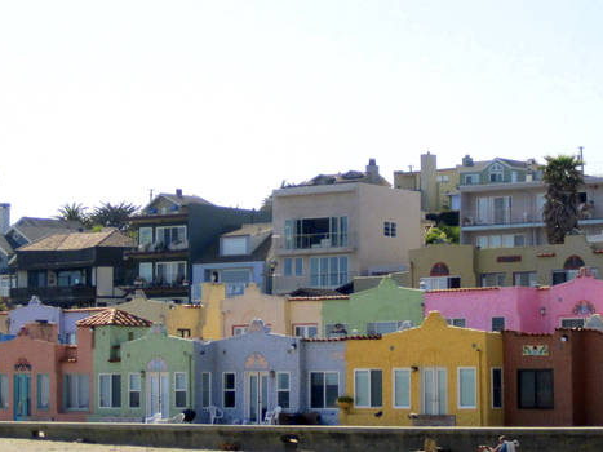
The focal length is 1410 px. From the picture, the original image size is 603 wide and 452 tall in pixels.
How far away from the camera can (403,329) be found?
161 feet

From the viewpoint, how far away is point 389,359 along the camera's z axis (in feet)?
160

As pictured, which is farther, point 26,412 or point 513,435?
point 26,412

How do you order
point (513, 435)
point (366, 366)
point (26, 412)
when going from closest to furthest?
point (513, 435)
point (366, 366)
point (26, 412)

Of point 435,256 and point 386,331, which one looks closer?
point 386,331

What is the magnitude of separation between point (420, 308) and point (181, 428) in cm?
1227

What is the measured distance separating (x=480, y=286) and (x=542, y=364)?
78.5ft

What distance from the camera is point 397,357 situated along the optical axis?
48421 mm

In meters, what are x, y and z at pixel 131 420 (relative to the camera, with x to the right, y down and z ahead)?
(-6.52, 7.43, 54.21)

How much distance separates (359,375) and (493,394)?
5265mm

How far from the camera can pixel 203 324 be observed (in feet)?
206

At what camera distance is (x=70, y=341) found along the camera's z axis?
68129 mm

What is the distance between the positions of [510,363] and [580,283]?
788 cm

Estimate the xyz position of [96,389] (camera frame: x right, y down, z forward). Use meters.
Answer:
(-8.09, 6.44, 55.92)

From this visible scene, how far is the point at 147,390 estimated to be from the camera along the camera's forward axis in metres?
54.4

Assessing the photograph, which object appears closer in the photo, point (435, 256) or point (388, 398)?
point (388, 398)

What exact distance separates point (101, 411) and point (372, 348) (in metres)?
12.5

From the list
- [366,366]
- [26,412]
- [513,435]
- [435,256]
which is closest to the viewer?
[513,435]

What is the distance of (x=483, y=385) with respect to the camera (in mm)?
46190

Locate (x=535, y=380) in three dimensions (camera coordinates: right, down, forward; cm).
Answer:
(761, 502, 4594)

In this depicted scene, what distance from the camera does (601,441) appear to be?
39.9 metres

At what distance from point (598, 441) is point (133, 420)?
20.6 m

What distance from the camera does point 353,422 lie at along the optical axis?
161 ft
